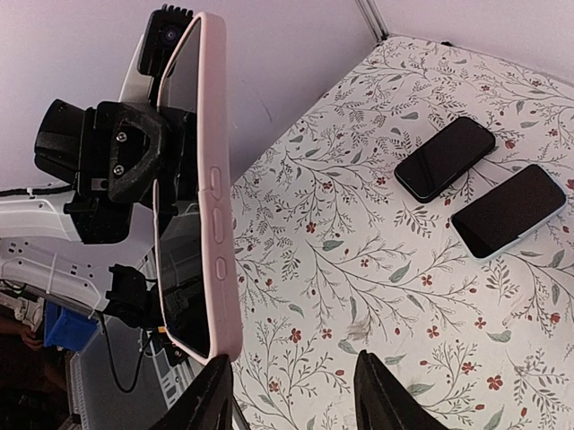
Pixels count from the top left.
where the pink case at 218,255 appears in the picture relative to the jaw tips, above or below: above
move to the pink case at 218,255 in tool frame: left by 24 mm, up by 34 mm and forward by 19 mm
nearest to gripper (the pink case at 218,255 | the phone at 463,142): pink case
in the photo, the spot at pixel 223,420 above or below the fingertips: below
